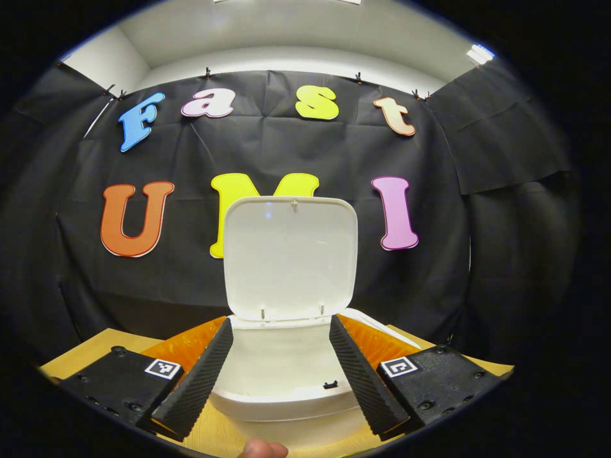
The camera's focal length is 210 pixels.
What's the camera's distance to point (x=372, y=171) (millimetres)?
695 mm
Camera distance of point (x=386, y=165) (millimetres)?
691 mm
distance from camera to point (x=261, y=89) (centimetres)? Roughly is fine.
66 cm
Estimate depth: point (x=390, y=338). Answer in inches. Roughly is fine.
4 in
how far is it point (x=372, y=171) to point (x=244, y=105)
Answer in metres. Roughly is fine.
0.57 m
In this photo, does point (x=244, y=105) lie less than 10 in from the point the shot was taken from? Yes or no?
no
